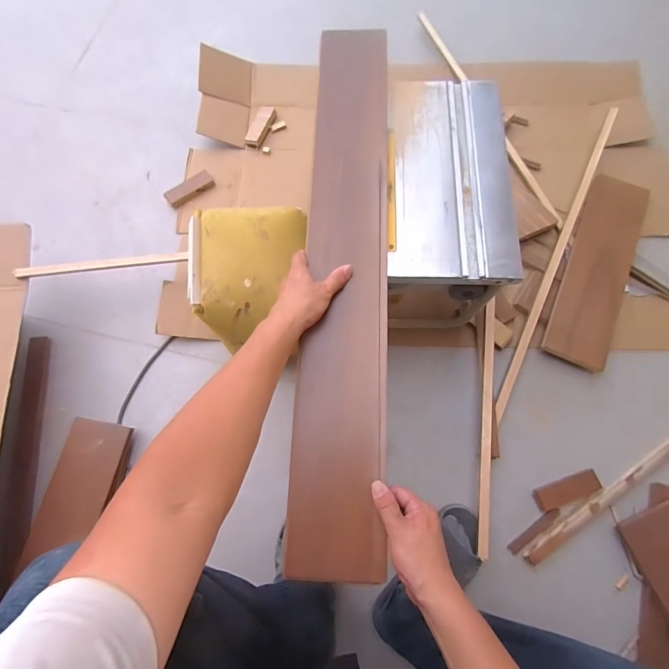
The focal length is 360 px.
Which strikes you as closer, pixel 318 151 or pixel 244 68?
pixel 318 151

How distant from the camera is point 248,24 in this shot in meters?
1.25

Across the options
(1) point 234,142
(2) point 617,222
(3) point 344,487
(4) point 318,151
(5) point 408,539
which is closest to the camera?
(5) point 408,539

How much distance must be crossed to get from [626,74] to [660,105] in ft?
0.87

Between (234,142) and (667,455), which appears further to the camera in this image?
(234,142)

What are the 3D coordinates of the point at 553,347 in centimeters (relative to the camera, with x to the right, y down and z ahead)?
(46.1, 2.6, 76.7)

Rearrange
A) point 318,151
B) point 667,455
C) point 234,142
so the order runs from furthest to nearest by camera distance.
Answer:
point 234,142, point 667,455, point 318,151

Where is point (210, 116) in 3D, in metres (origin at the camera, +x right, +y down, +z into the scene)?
(-0.343, -0.604, 1.010)

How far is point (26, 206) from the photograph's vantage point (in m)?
1.03

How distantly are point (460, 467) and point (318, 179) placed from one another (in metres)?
0.64

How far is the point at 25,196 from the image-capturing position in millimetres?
1035

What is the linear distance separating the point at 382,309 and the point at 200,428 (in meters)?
0.30

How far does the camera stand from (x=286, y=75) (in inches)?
41.61

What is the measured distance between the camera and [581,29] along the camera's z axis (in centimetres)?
138.6

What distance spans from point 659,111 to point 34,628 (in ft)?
5.52

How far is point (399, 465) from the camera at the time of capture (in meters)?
0.85

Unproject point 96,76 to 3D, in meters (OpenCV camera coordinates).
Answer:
(-0.729, -0.792, 1.116)

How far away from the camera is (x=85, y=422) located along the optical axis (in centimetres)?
74.6

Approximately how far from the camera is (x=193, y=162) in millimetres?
1001

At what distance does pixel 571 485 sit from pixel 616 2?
166.6 cm

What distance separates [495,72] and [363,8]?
68.6 cm

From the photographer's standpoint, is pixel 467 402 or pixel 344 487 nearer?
pixel 344 487

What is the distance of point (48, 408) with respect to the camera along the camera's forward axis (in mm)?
815
